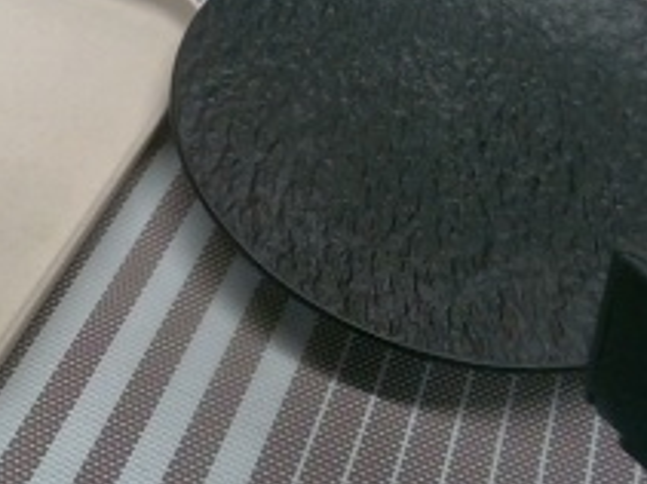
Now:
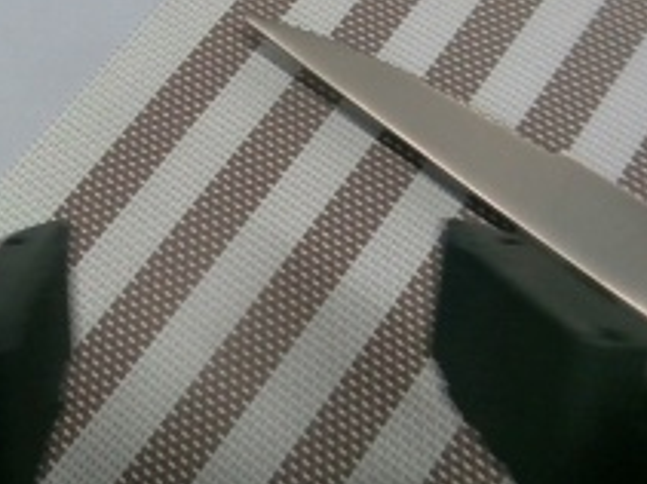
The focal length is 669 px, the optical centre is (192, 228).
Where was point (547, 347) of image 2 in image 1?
on the gripper
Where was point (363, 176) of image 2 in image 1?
out of view
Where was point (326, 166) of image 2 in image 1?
out of view
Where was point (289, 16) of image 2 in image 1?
out of view
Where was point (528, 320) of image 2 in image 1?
on the gripper
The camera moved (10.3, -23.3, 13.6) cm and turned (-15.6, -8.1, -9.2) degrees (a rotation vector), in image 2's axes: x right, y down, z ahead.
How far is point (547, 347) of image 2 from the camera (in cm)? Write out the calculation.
Same point in image 1: it moves with the camera, so can't triangulate
Depth ≈ 7.2 cm
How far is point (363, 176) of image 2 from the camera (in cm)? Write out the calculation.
Same point in image 1: out of view, so can't triangulate
Depth ≈ 14.1 cm
